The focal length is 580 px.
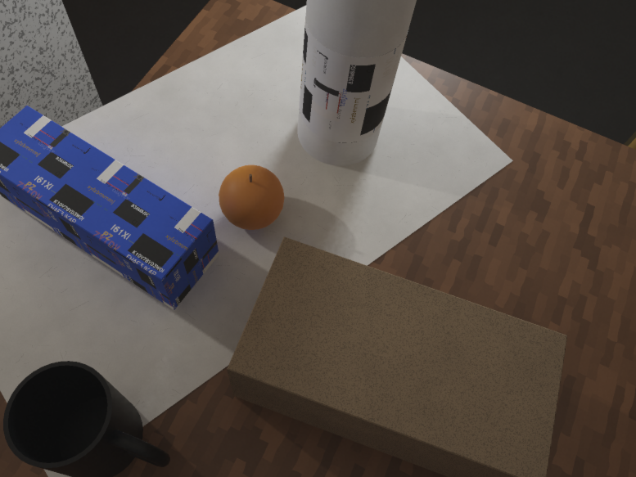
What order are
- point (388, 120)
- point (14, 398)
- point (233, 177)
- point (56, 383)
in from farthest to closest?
point (388, 120), point (233, 177), point (56, 383), point (14, 398)

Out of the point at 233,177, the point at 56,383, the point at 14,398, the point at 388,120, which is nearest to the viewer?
the point at 14,398

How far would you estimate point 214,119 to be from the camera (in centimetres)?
62.1

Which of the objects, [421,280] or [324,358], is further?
[421,280]

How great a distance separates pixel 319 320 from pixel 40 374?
19.6 centimetres

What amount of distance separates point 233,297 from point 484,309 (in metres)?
0.223

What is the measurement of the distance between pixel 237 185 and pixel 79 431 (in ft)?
0.799

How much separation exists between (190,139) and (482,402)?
1.274 ft

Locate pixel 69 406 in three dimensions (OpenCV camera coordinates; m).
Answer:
(-0.199, 0.135, 0.461)

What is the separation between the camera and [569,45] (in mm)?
1707

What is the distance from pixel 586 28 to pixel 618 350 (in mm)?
1515

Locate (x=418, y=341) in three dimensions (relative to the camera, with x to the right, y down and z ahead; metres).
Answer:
(0.075, 0.077, 0.429)

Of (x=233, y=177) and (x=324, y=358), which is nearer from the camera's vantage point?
(x=324, y=358)

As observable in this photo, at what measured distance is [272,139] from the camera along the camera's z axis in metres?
0.615

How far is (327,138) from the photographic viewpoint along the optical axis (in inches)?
22.39

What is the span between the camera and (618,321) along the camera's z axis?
550 millimetres

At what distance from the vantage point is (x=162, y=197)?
492mm

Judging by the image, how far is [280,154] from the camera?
0.607 meters

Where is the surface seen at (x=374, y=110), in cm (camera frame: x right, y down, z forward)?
(5.3, -12.0, 53.8)

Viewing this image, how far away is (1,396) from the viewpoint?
0.476 meters

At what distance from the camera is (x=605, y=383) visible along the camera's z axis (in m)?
0.521

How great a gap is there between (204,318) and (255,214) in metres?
0.105
